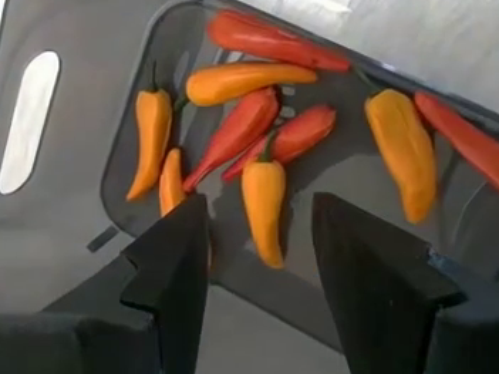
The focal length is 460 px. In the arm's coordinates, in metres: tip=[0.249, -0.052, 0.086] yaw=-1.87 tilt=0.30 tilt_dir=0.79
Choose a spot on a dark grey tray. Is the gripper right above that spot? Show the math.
Dark grey tray: pixel (40, 36)
Going straight down, the gripper lands at: (292, 147)
Error right in the image ≈ -0.122 m
Error up in the image ≈ 0.044 m
Image right, in the arm's axes = (cos(yaw), sin(yaw)) = (cos(-1.87), sin(-1.87)) = (-0.295, -0.956)
Image up, in the arm's axes = (-sin(yaw), cos(yaw)) = (0.956, -0.295)
Move = error right × image right + error up × image up = -0.122 × (-0.295, -0.956) + 0.044 × (0.956, -0.295) = (0.078, 0.104) m
New position = tip + move = (0.249, -0.052) + (0.078, 0.104) = (0.327, 0.052) m
Length of the move = √(0.078² + 0.104²) = 0.130 m
Lined up (within 0.02 m)? 0.130 ≥ 0.02, so no
